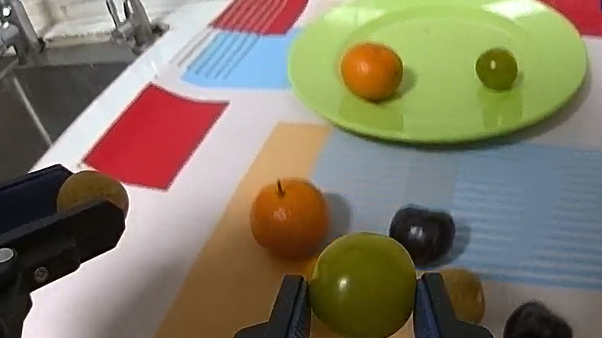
**Question:** Moving a pointer leftward across the image, is the yellowish fruit @ (466, 291) reached after the orange @ (373, 68)?
(A) yes
(B) no
**Answer:** (B)

**Question:** Of the statements the yellowish fruit @ (466, 291) is nearer or the green fruit @ (360, 288) is nearer, regarding closeness to the lens, which one is an error?
(A) the green fruit is nearer
(B) the yellowish fruit is nearer
**Answer:** (B)

**Question:** If the true camera distance of the orange @ (373, 68) were mistakenly recorded as the distance of the green fruit @ (360, 288), would the recorded value for the green fruit @ (360, 288) be too low or too high?
(A) too high
(B) too low
**Answer:** (A)

**Question:** Should the camera swing left or right to bring the light green plate @ (437, 23) toward the centre of the view?
(A) left
(B) right
**Answer:** (B)

**Question:** An arrow drawn on the photo from the yellowish fruit @ (466, 291) to the orange @ (373, 68) points which way horizontally, left or right?
(A) left
(B) right
**Answer:** (A)

